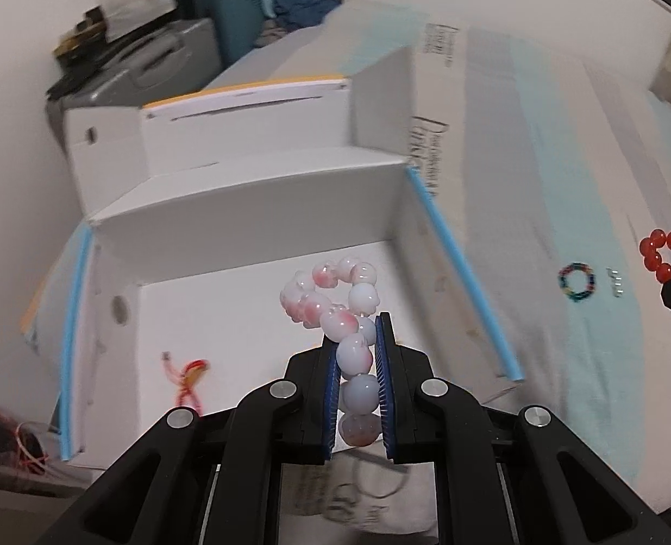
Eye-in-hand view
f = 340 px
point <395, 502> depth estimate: 26.1cm.
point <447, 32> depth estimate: 79.6cm.
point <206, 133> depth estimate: 45.9cm.
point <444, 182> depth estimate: 46.8cm.
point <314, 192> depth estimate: 31.9cm.
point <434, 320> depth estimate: 32.2cm.
